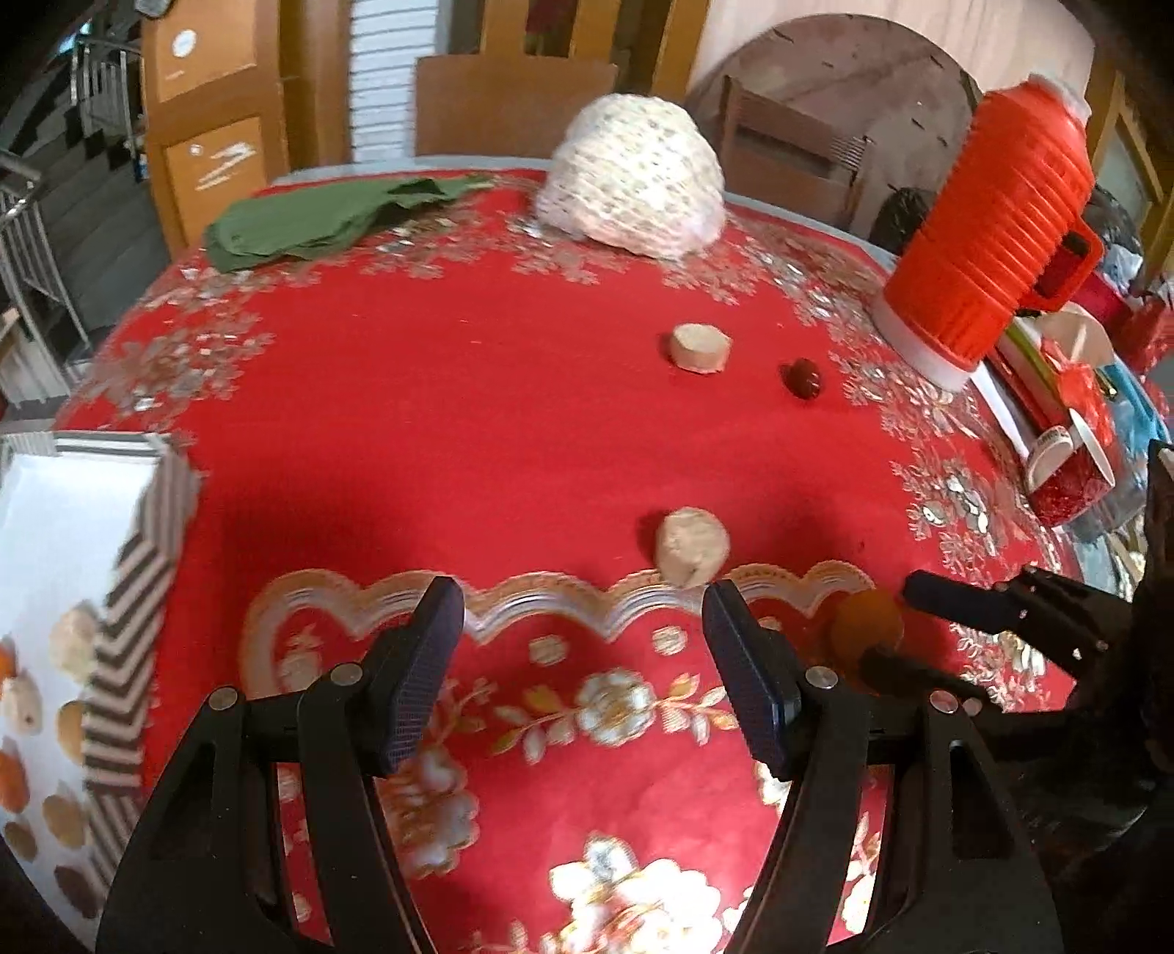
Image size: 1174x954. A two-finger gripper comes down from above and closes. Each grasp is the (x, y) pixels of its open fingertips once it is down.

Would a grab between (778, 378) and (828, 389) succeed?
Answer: Yes

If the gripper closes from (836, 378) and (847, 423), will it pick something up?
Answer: No

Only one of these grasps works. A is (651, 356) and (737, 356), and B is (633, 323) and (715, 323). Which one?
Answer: A

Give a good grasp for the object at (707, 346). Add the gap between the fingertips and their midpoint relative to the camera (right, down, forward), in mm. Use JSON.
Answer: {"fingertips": [[652, 335], [740, 375]], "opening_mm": 56, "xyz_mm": [67, -72, 250]}

